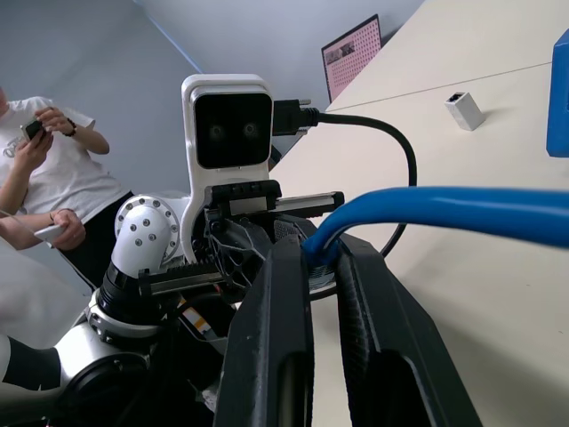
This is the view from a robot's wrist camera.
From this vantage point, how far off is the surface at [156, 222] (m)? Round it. 0.26 m
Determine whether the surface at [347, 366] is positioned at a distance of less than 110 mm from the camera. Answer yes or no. yes
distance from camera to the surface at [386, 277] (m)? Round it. 0.07 m
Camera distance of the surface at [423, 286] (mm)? 247 mm
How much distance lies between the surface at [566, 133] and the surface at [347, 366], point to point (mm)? 221 mm
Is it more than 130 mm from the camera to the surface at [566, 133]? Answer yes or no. yes
